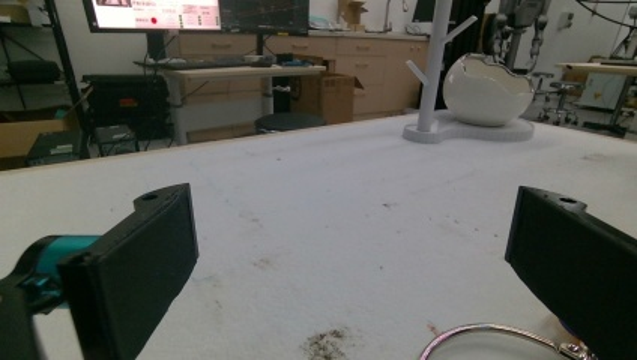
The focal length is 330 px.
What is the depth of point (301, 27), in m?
1.941
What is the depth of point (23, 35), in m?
2.324
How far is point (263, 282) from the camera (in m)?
0.196
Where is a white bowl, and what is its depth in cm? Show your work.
Location: (487, 93)
Edges: (446, 76), (522, 113)
Apparent size = √((522 - 446)² + (113 - 76)²) = 85 px
Real size ≈ 12.9 cm
Distance from the camera = focal length × real size / apparent size = 330 × 12.9 / 85 = 50.1 cm
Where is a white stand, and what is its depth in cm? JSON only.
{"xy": [436, 128], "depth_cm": 50.8}
